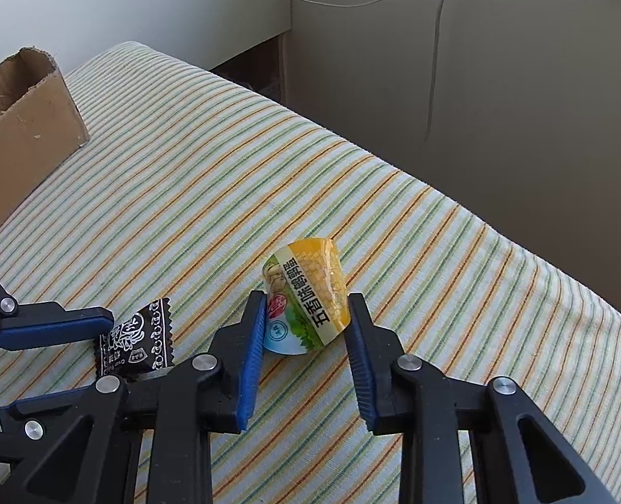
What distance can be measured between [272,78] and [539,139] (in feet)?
1.745

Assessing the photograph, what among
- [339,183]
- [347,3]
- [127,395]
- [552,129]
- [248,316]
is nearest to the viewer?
[127,395]

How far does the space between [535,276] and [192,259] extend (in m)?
0.168

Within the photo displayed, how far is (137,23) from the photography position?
0.285 m

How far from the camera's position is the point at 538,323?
124 mm

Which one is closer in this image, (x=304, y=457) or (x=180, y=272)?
(x=304, y=457)

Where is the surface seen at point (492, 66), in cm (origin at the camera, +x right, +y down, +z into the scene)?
(25.2, -24.5, 33.0)

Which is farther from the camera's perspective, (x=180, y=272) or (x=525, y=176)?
(x=525, y=176)

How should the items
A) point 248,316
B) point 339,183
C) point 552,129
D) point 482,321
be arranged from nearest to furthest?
point 248,316 → point 482,321 → point 339,183 → point 552,129

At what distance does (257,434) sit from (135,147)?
176mm

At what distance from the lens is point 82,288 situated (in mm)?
129

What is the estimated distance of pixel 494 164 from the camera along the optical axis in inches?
17.24

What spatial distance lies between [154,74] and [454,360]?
0.284 meters

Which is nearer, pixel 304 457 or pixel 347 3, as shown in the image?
pixel 304 457

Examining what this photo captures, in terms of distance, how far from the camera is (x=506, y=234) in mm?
507

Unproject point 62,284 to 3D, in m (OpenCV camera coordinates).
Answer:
(-0.126, 0.020, 0.129)

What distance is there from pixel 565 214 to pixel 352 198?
18.23 inches

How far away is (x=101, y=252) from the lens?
13.9cm

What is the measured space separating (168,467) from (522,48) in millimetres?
483

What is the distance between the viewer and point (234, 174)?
16.1 centimetres

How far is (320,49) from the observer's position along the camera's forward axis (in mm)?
501

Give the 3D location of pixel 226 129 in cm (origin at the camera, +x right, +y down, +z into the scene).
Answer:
(-5.0, -7.2, 17.7)

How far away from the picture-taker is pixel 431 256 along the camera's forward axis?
5.54 inches
